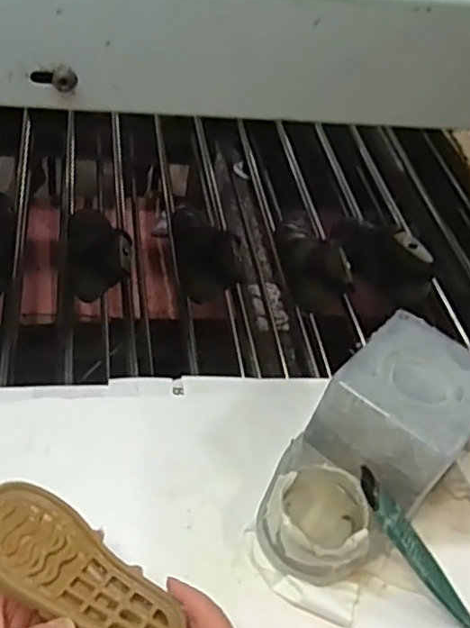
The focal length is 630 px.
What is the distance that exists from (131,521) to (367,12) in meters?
0.379

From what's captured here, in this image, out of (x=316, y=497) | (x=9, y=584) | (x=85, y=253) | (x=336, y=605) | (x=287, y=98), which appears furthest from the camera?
(x=85, y=253)

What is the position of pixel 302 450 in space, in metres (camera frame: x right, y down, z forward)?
(0.054, 0.111, 0.511)

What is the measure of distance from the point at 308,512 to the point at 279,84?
31.5cm

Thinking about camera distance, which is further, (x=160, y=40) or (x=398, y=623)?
(x=398, y=623)

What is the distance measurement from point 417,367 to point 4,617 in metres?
0.339

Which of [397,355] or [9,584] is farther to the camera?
[397,355]

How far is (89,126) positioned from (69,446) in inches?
34.59

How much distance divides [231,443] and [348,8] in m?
0.338

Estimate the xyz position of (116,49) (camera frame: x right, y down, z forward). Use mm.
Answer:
(-69, -151, 366)

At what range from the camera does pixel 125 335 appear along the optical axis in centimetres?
131.8

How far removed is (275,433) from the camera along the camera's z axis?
55.6 centimetres

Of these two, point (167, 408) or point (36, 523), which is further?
point (167, 408)

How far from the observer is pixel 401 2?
1.264 feet

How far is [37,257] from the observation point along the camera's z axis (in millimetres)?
1257

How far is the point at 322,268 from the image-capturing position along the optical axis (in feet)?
2.474

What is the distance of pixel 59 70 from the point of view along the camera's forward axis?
37.1 cm

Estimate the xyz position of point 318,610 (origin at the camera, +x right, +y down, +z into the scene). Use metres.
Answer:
(0.060, 0.215, 0.452)

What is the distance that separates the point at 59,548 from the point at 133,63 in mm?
304

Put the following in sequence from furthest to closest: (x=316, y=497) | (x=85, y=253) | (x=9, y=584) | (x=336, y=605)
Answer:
(x=85, y=253)
(x=316, y=497)
(x=336, y=605)
(x=9, y=584)

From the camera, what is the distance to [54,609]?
355 millimetres

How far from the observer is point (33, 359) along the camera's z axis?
910 millimetres

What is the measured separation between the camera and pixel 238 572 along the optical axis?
46.7 centimetres
